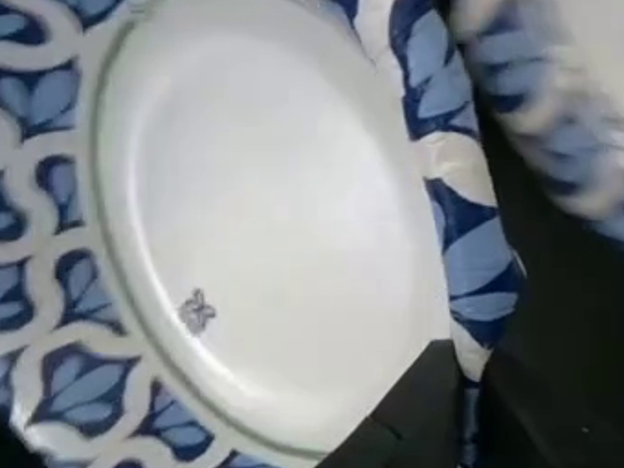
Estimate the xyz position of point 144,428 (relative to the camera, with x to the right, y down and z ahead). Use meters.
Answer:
(-0.047, 0.055, 0.176)

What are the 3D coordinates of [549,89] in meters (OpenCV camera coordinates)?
(0.056, -0.035, 0.135)

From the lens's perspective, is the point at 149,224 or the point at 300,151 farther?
the point at 149,224

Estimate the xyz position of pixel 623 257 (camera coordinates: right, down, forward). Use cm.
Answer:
(10.3, 0.8, 18.3)

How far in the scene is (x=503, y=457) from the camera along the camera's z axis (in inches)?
2.93

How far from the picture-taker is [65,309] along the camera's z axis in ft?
0.600

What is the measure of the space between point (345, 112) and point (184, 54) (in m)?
0.048

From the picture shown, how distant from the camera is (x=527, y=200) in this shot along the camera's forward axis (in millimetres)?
182

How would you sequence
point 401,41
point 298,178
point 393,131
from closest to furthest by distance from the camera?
point 401,41 < point 393,131 < point 298,178

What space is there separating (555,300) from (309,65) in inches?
4.44

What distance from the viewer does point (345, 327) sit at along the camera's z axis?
0.517ft

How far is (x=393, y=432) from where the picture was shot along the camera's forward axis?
0.069 metres

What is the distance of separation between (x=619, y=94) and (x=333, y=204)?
94 millimetres

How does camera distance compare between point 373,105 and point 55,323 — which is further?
point 55,323

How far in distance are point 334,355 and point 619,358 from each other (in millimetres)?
107

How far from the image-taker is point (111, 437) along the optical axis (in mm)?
173

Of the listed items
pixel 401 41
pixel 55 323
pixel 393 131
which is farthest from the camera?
pixel 55 323

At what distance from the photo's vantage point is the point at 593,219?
0.139 m

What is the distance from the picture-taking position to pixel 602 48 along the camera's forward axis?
6.53 inches

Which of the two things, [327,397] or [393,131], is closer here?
[393,131]

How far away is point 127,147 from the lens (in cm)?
18.2

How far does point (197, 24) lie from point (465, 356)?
110 millimetres

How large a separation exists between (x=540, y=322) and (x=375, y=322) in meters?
0.076
